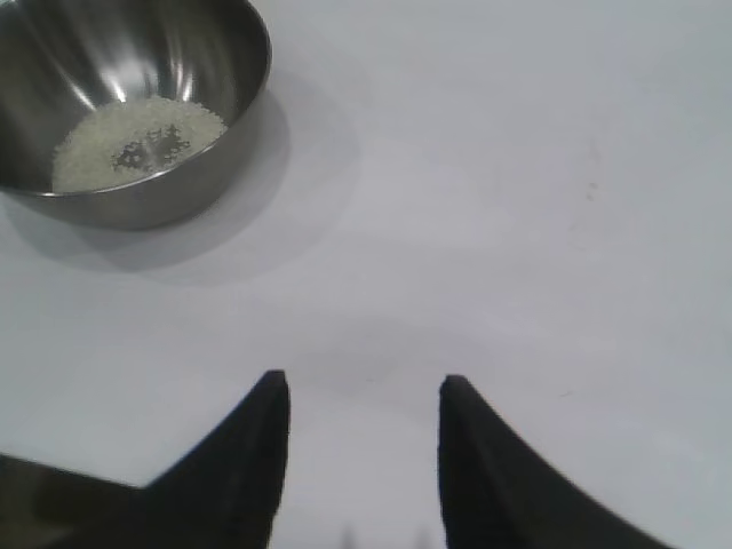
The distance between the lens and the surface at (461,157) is 42.5 centimetres.
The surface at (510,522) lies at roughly 7.3 centimetres from the camera.
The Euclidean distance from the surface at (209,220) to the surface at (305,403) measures 14.7 centimetres.
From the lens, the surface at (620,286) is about 36.6 centimetres away.
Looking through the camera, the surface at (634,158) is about 42.0 centimetres away.
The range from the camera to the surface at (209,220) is 39.9 centimetres.
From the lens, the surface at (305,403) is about 33.0 centimetres away.
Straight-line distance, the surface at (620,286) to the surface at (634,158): 10.9 centimetres.
